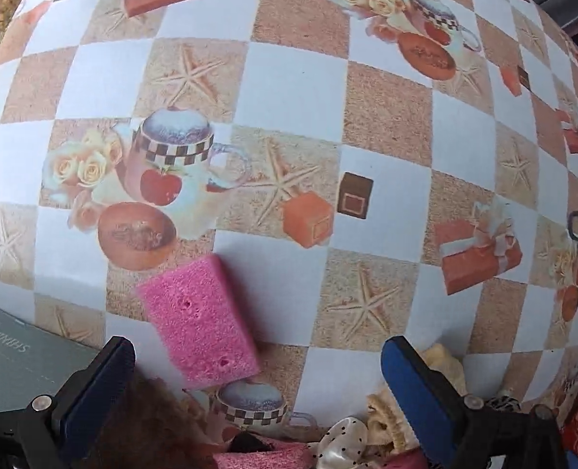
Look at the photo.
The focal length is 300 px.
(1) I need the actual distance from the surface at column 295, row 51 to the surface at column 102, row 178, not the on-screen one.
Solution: Roughly 148 mm.
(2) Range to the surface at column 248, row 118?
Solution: Roughly 166 mm.
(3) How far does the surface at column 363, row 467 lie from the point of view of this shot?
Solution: Roughly 140 mm.
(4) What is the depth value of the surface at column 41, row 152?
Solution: Roughly 148 mm.
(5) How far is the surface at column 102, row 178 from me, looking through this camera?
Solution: Roughly 156 mm.
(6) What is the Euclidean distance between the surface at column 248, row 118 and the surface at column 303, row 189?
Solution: Roughly 54 mm.
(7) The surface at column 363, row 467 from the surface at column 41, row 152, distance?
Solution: Roughly 305 mm.
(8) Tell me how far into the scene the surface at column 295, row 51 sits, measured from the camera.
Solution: Roughly 168 mm.
